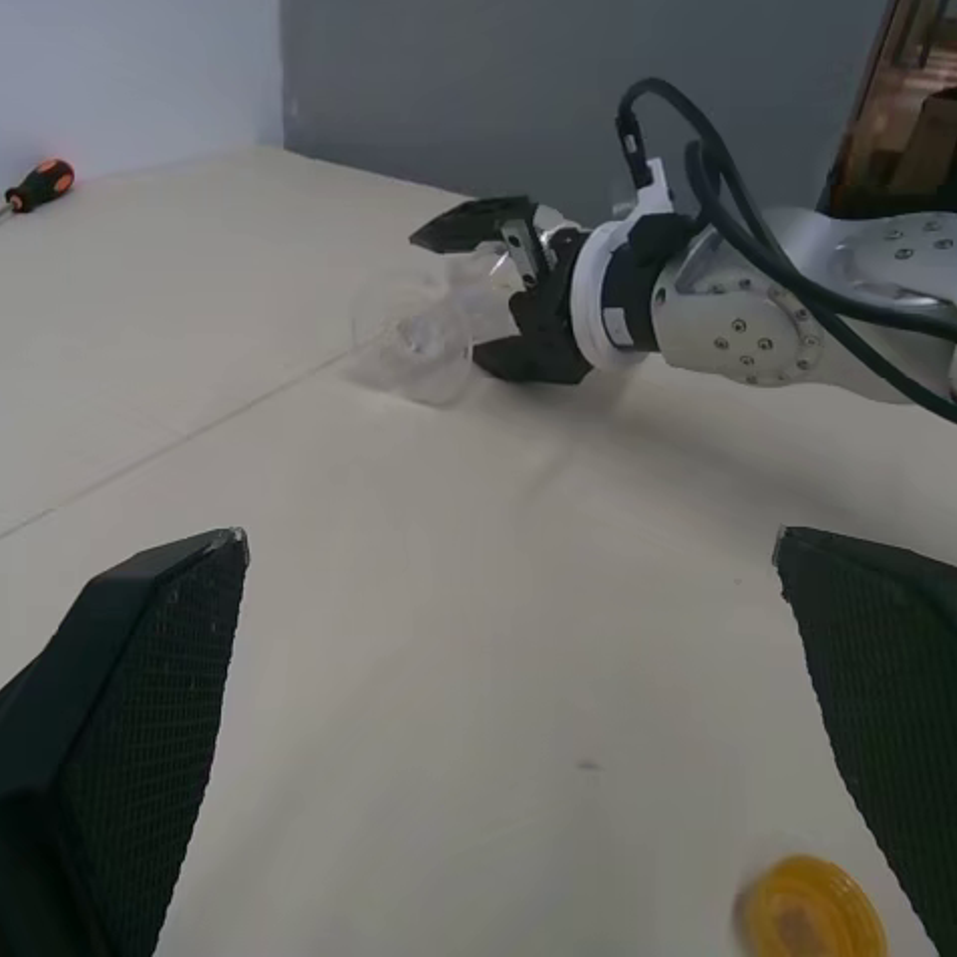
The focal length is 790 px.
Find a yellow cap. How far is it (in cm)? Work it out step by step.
Location: (809, 911)
Edges: (748, 906), (871, 906)
Span in pixels = 871 - 748 = 123 px
True span ≈ 3.1 cm
Distance from the camera = focal length · true span / span in pixels = 790 · 3.1 / 123 = 19.9 cm
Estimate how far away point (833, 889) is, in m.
0.212
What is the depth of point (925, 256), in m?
0.265
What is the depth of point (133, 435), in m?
0.384
